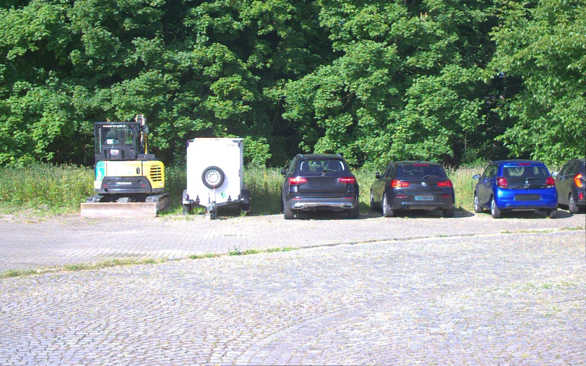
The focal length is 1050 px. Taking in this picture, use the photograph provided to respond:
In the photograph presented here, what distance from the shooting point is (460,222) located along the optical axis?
2493cm

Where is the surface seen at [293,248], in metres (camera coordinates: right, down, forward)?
(0.05, 1.21, 18.51)

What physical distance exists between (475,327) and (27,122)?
30391 mm

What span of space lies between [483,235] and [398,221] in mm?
4079

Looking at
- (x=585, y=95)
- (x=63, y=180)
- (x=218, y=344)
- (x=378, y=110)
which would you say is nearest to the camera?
(x=218, y=344)

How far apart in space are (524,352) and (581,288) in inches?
177

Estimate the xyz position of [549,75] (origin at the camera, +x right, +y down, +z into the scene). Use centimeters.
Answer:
(916, -367, 3709)

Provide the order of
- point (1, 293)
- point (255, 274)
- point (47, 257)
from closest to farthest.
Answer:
point (1, 293) → point (255, 274) → point (47, 257)

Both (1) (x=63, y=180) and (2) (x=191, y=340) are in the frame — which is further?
(1) (x=63, y=180)

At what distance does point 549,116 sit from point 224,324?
30.7 m

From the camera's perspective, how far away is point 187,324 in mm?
9747

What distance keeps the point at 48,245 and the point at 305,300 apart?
974cm

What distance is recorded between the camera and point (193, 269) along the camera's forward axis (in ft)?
49.7

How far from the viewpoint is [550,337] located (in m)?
8.56

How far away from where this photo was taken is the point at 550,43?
113 ft

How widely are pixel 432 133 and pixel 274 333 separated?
30.4 meters

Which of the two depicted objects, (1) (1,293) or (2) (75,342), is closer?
(2) (75,342)

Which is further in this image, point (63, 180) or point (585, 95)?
point (585, 95)

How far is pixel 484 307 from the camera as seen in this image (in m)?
10.6

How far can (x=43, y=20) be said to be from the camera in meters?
37.3

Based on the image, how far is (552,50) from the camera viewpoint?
34.4m

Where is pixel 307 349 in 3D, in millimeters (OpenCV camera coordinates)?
(134, 1403, 8697)

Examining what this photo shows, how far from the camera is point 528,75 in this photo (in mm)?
37008
